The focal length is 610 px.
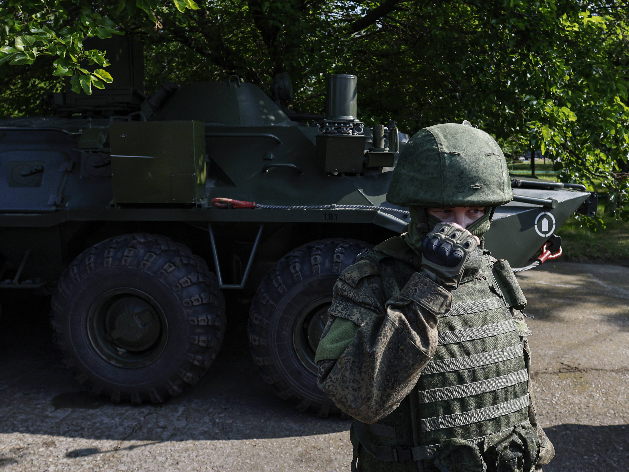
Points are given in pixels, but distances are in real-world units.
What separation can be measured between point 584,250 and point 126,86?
7.21 m

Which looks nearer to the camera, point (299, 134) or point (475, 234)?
point (475, 234)

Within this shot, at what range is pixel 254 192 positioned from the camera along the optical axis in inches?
164

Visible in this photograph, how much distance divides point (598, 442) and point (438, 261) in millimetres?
2770

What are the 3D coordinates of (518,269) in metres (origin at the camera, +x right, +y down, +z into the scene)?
(1.39, 0.23, 4.15)

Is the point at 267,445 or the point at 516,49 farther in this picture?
the point at 516,49

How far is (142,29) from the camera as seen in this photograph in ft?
23.2

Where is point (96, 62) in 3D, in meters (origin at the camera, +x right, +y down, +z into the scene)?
(-1.34, -1.07, 3.76)

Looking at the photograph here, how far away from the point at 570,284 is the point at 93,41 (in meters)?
5.85

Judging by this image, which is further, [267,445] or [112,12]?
[112,12]

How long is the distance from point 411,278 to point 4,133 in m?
4.18

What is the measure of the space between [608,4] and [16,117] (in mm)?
6798

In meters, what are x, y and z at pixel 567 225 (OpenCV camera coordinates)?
(4.58, -0.18, 10.97)

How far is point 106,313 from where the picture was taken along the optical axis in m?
4.09

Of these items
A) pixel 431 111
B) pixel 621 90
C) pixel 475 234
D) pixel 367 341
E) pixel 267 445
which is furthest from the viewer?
pixel 431 111

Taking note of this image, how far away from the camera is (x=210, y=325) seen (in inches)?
154

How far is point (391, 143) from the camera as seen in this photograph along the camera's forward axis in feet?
14.1

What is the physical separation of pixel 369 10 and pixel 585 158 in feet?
12.0

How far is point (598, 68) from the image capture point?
19.2 feet

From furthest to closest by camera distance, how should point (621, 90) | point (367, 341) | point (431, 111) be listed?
point (431, 111)
point (621, 90)
point (367, 341)

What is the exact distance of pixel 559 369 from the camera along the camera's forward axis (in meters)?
4.61

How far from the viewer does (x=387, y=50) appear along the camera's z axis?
734cm

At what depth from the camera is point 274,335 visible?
3.84 meters
